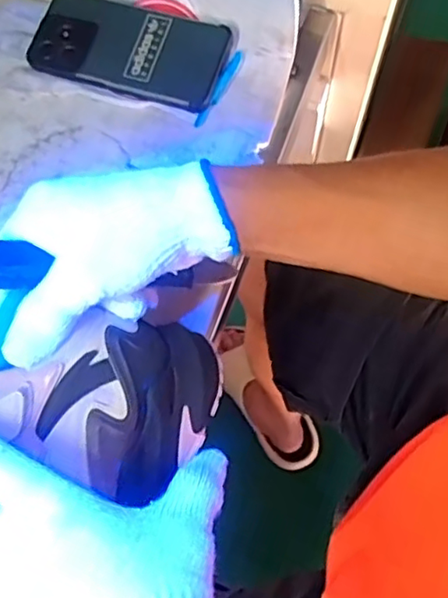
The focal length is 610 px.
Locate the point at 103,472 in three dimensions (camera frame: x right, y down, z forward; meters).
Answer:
(-0.065, 0.093, 0.337)

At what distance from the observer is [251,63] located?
1.673 ft

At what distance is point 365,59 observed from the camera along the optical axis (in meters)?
0.575

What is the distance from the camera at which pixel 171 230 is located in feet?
1.104

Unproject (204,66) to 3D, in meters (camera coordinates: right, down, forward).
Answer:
(-0.016, -0.192, 0.495)

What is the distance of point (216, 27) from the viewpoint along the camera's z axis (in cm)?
49.9

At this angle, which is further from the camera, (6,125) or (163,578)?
(6,125)

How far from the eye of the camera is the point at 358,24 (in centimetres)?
54.3

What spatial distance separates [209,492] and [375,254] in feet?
0.536

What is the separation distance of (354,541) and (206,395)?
0.590 ft

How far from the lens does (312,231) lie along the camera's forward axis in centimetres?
35.3

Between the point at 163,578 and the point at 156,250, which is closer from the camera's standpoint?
the point at 163,578

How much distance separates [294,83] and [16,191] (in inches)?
10.03

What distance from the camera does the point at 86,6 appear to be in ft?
1.690

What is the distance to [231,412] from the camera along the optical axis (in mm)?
1124

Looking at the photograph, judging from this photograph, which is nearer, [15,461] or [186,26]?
[15,461]

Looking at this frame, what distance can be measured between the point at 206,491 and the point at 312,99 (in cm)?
43.2

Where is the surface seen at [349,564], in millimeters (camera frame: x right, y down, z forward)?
(89, 189, 457)

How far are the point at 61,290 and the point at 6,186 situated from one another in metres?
0.204

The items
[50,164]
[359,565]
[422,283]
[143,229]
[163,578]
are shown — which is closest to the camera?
[163,578]

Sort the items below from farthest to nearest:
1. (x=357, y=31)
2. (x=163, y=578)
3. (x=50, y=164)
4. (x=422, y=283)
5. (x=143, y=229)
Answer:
1. (x=357, y=31)
2. (x=50, y=164)
3. (x=422, y=283)
4. (x=143, y=229)
5. (x=163, y=578)

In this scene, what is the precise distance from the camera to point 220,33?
1.640 feet

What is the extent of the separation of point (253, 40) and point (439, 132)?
896 millimetres
